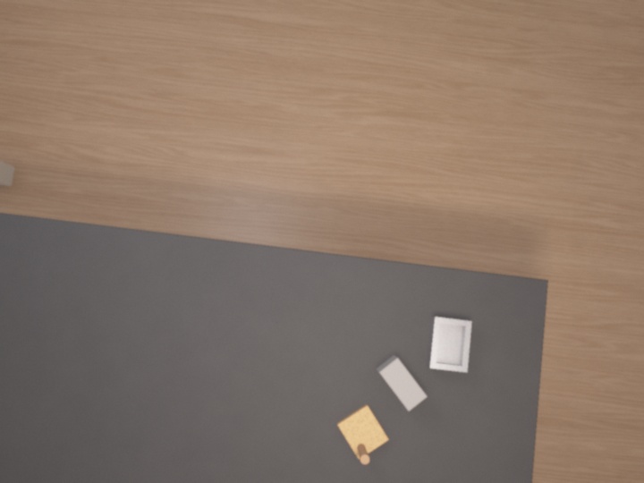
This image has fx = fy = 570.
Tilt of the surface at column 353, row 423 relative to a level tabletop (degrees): 0
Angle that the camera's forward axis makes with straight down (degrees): 6
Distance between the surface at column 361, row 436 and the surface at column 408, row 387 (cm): 10.9
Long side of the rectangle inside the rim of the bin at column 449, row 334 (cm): 6.2
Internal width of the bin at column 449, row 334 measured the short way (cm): 4.1
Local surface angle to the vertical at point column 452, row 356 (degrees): 90
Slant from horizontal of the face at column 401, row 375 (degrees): 0
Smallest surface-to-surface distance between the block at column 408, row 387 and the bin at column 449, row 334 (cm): 3.1
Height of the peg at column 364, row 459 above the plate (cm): 6.5
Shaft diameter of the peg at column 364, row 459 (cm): 1.3
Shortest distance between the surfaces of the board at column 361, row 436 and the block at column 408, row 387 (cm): 4.5
